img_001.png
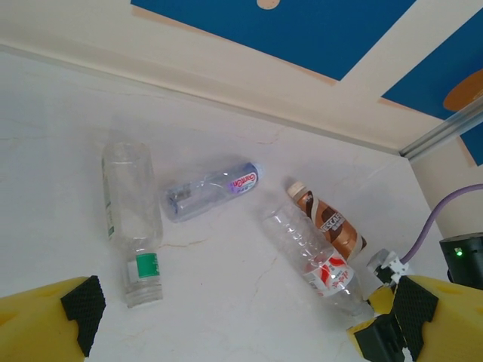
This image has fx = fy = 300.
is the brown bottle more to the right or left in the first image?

right

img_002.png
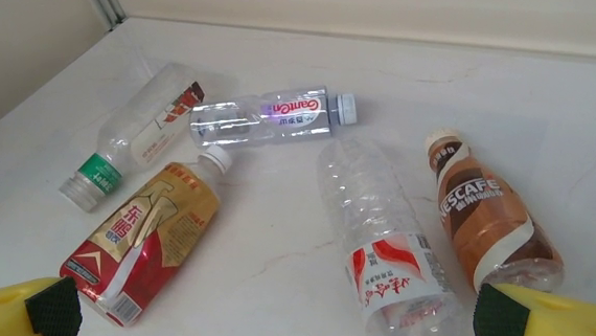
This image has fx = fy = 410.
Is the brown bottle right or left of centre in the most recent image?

right

